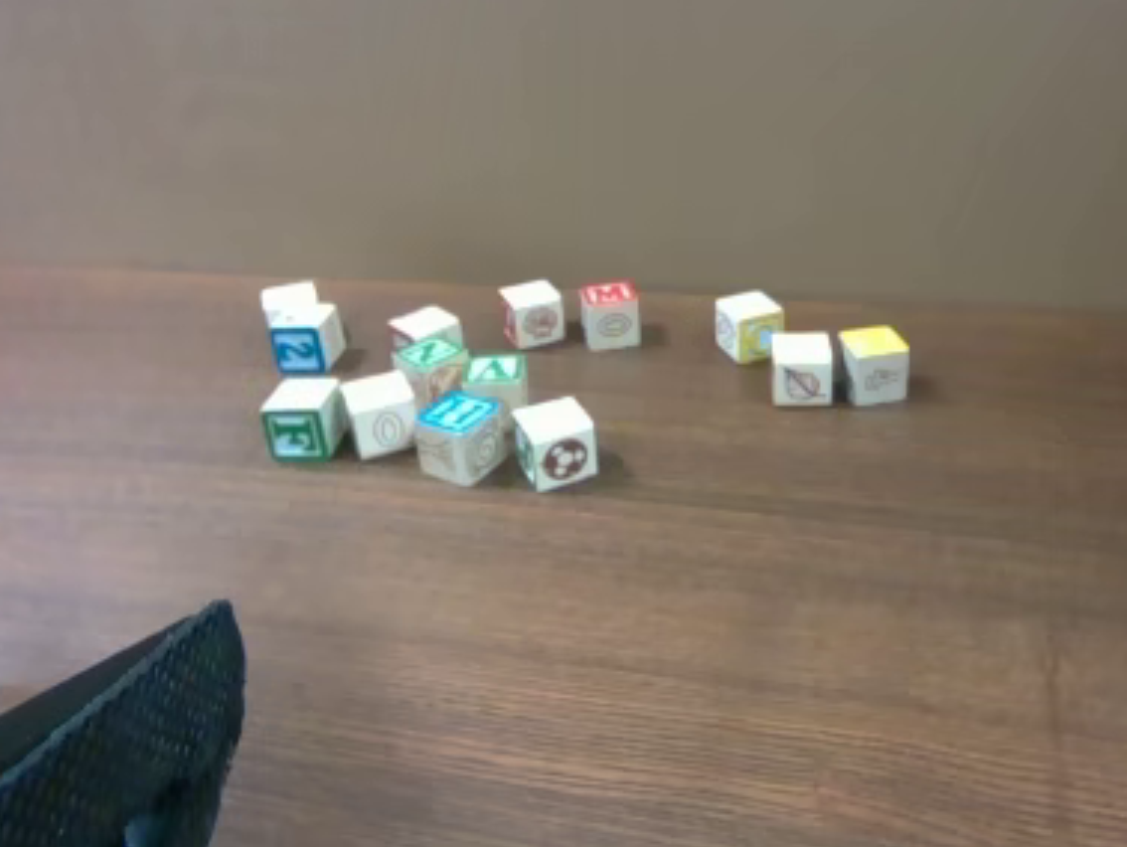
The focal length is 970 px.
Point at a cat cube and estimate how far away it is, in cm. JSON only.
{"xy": [463, 427], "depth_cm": 44.3}
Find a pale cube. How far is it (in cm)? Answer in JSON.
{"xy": [377, 398], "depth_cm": 46.7}
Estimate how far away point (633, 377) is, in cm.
54.5
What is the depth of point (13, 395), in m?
0.540
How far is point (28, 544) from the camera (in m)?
0.419
